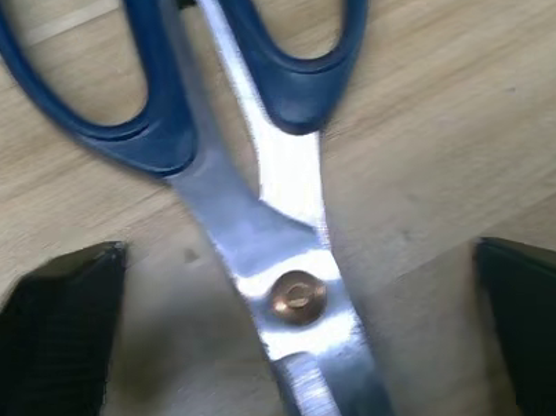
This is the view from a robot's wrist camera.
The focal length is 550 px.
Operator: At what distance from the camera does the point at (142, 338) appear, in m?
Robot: About 0.102 m from the camera.
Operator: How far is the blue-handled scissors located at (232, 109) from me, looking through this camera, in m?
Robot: Looks like 0.112 m.
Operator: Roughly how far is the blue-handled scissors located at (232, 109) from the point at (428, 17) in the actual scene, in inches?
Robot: About 1.9 in.
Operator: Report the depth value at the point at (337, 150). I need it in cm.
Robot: It's about 11.1 cm away.
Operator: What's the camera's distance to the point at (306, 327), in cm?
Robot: I'd estimate 9.8 cm.
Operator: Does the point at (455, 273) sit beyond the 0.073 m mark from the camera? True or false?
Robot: True.
